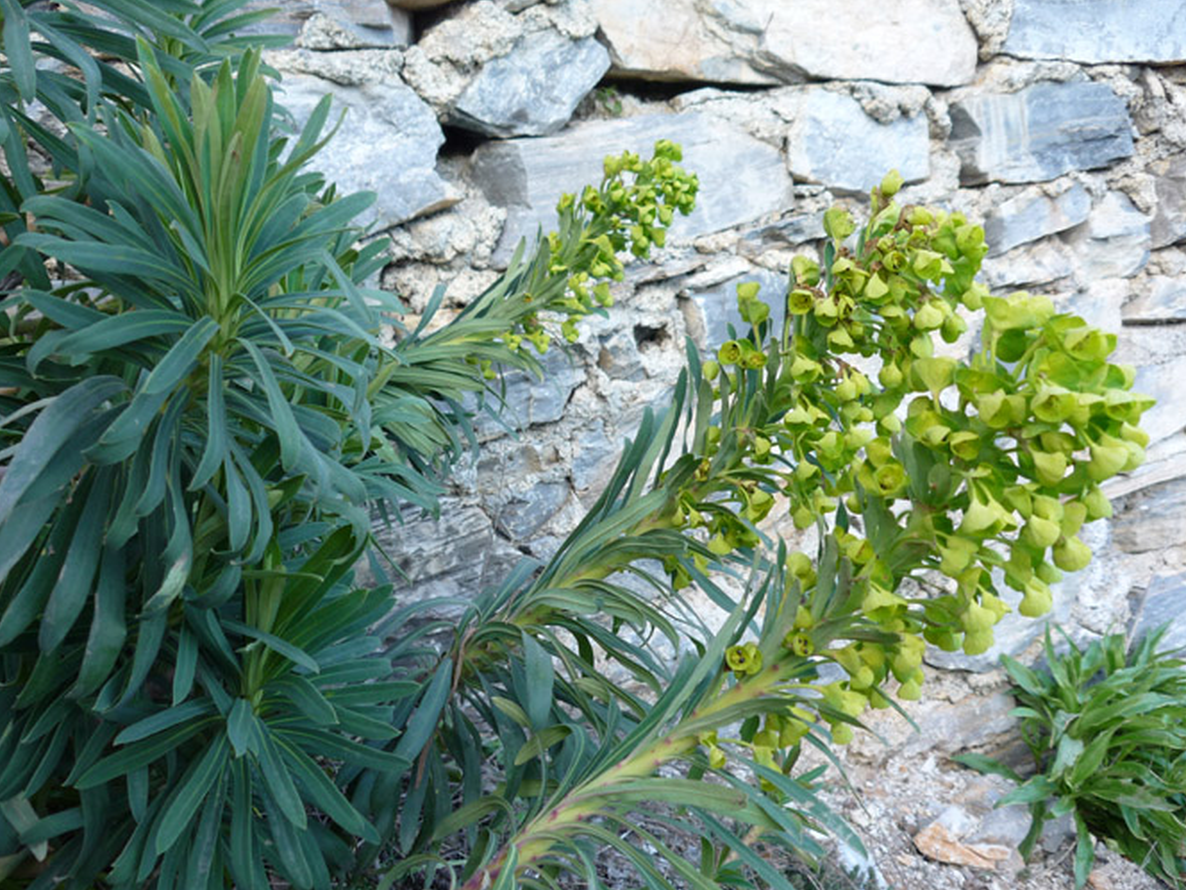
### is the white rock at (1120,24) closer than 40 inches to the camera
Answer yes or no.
no

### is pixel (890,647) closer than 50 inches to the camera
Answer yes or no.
yes

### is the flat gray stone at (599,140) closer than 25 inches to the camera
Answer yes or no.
no

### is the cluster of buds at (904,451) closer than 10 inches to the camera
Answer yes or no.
no

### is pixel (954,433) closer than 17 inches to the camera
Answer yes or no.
no

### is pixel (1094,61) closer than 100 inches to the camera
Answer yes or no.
yes

